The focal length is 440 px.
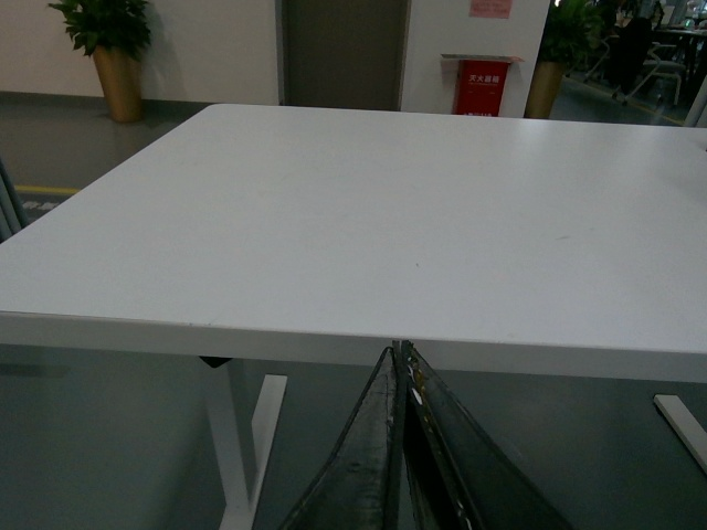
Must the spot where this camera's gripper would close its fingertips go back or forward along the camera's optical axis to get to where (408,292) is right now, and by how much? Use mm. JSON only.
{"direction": "forward", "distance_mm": 207}

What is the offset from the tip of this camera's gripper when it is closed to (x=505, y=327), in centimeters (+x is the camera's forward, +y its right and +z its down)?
(17.7, 8.6, 1.7)

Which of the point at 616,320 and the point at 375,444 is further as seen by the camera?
the point at 616,320

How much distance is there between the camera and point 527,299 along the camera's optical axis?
0.307 meters

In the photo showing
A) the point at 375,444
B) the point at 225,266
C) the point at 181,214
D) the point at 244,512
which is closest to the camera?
the point at 375,444

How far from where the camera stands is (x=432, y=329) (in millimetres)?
274

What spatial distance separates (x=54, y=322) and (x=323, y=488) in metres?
0.281

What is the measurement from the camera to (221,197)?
44.5cm

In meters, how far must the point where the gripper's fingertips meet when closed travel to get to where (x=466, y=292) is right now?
0.221

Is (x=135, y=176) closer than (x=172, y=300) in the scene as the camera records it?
No

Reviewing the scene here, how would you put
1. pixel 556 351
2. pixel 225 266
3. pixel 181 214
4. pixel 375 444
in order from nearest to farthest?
1. pixel 375 444
2. pixel 556 351
3. pixel 225 266
4. pixel 181 214

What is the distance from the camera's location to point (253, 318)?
276 mm

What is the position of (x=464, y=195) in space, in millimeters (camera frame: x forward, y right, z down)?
(476, 120, -82)

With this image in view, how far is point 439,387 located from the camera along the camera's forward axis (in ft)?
0.269

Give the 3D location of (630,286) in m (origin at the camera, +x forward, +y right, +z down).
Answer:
(0.331, 0.209, 0.011)

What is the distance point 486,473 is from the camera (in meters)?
0.064

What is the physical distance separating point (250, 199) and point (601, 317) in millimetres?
325

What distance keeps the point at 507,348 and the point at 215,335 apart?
7.03 inches

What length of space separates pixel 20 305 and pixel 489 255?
33.7 cm

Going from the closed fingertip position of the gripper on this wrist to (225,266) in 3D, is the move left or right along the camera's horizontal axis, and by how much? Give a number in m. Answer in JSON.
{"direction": "left", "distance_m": 0.105}

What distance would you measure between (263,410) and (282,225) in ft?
2.731

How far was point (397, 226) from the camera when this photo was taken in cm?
39.9

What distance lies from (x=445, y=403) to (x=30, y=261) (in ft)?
1.179

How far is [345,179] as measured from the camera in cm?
50.6

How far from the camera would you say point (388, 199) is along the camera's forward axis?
0.457 m

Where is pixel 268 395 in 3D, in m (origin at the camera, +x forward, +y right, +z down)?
(1.155, -0.221, 0.326)

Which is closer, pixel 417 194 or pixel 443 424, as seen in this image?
pixel 443 424
